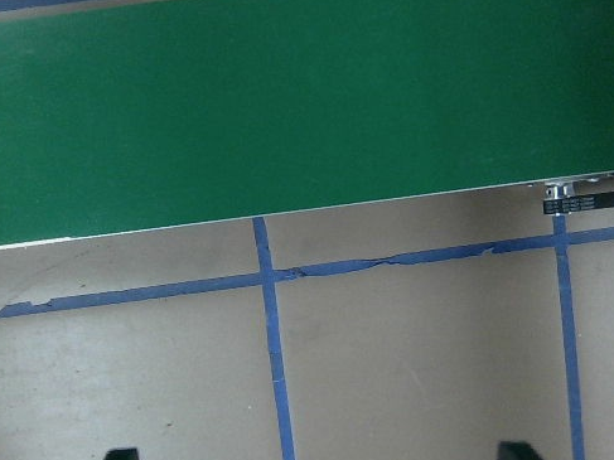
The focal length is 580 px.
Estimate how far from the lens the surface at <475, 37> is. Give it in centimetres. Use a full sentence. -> In camera coordinates, the surface at <475, 37> has a depth of 41 cm.
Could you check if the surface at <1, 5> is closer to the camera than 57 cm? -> Yes.
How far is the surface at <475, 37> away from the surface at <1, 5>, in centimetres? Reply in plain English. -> Straight-line distance, the surface at <475, 37> to the surface at <1, 5>: 36 cm.
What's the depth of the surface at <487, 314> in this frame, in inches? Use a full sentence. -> The depth of the surface at <487, 314> is 19 in.
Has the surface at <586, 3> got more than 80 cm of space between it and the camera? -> No.
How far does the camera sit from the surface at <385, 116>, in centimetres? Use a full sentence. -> Measured from the camera, the surface at <385, 116> is 40 cm away.
